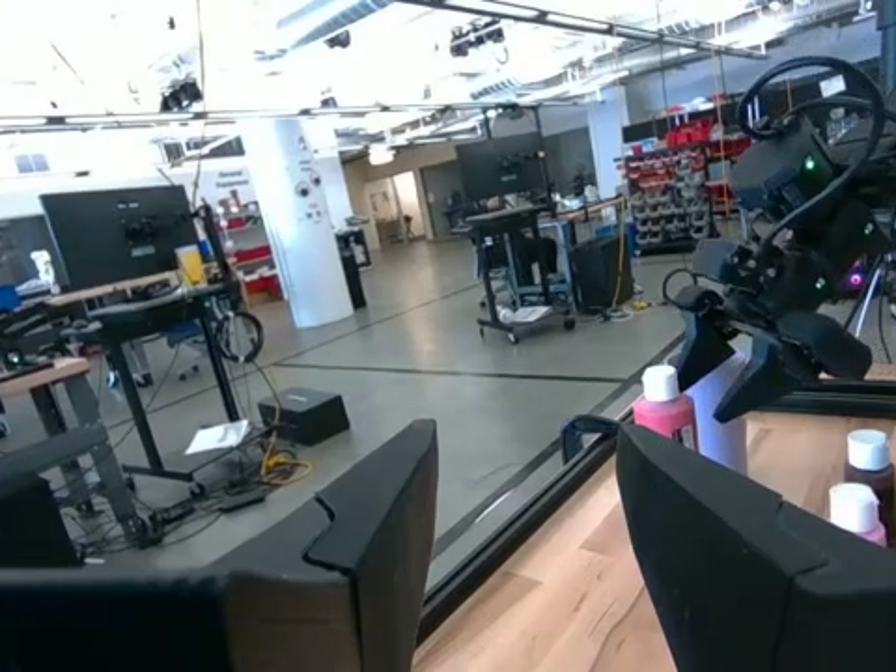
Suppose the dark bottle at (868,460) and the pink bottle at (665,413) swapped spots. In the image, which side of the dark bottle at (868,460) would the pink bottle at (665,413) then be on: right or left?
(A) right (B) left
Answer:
A
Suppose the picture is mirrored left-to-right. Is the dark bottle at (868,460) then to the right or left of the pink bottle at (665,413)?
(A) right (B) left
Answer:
B
